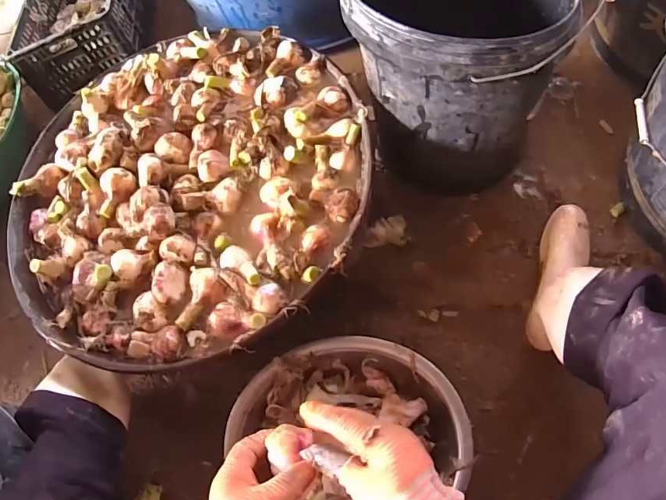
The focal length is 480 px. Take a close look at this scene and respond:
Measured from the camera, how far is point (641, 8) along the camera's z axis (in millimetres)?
680

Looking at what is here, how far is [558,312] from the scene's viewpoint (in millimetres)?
585

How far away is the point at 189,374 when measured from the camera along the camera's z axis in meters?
0.75

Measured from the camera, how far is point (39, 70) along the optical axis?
0.94m

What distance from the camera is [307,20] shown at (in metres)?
0.85

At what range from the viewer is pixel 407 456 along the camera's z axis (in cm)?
35.3

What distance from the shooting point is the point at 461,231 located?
78.8 cm

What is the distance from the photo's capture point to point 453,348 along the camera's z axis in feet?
2.38

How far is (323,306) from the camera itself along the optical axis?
77.0cm
